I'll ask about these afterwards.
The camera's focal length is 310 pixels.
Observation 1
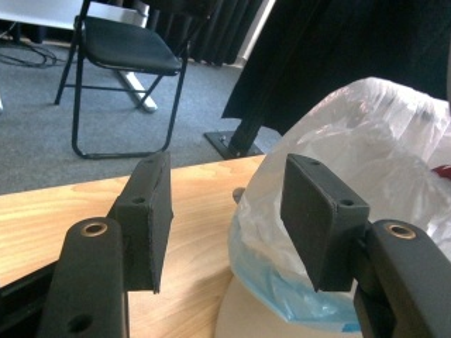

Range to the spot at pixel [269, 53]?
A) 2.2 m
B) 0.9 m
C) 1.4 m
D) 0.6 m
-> C
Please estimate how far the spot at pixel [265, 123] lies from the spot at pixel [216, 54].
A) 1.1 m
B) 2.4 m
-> A
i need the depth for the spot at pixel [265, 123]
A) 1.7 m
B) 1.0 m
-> A
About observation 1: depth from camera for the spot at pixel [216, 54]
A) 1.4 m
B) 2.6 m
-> B
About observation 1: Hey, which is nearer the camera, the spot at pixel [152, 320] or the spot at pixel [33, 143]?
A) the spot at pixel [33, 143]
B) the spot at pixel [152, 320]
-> B
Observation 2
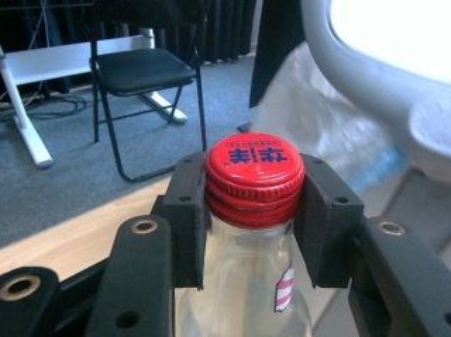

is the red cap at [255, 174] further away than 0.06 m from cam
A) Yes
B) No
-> A
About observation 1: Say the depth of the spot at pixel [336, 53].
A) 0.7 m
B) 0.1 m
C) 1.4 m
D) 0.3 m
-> C
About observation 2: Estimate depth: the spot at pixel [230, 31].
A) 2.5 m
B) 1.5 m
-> A
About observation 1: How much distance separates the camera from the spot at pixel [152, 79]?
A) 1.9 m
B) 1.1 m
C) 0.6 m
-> A
